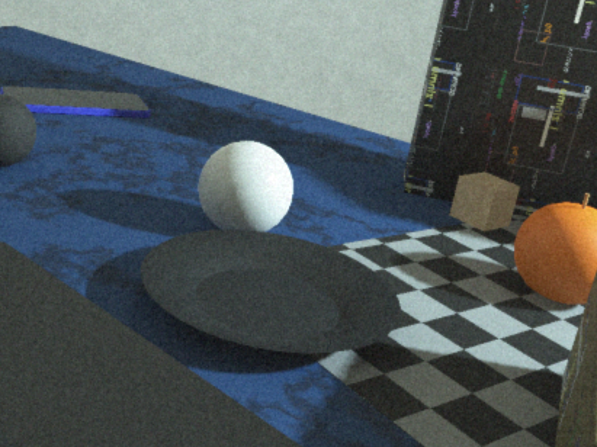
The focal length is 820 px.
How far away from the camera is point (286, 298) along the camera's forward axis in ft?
1.64

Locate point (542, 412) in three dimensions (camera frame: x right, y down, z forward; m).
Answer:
(0.124, 0.097, 0.440)

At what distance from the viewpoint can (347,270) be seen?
0.53 metres

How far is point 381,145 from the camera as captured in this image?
0.88 metres

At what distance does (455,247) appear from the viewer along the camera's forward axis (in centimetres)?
63.8

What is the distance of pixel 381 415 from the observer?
411mm

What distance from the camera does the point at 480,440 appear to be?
16.01 inches

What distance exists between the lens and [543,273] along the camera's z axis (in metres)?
0.55

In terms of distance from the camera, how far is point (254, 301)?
1.600 ft

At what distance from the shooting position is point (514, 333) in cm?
52.0
